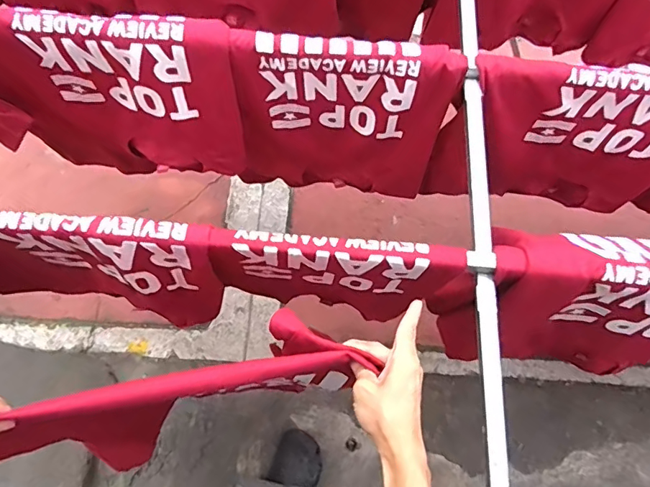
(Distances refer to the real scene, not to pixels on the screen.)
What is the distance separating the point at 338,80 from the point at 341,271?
298mm

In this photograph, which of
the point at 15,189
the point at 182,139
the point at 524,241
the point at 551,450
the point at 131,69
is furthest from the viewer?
the point at 15,189

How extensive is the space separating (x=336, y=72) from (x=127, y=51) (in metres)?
0.297

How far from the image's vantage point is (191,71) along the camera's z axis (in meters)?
0.719

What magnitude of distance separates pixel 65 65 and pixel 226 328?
72.6cm

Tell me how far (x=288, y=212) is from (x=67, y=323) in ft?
2.121

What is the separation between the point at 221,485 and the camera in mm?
1129

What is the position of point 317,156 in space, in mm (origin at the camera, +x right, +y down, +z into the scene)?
(-15, -167, 934)

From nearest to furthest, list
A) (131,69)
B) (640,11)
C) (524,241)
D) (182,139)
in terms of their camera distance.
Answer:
(524,241), (131,69), (182,139), (640,11)

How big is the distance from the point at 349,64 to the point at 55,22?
1.327 ft

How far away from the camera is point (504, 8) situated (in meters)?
0.986

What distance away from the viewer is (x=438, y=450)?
1.156 metres

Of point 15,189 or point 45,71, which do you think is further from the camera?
point 15,189

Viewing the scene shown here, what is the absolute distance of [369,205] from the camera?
1.354 meters

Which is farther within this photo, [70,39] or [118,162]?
[118,162]

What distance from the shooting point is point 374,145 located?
2.863ft

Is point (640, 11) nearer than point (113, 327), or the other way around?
point (640, 11)

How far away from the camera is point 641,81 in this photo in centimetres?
69.2

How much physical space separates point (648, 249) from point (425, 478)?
47.3cm

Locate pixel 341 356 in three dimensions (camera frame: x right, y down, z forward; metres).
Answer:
(0.017, 0.117, 0.499)

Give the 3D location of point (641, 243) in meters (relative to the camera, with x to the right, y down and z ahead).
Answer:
(0.442, -0.001, 0.677)

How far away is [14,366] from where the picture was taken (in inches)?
48.48

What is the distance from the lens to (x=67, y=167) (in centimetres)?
143.6
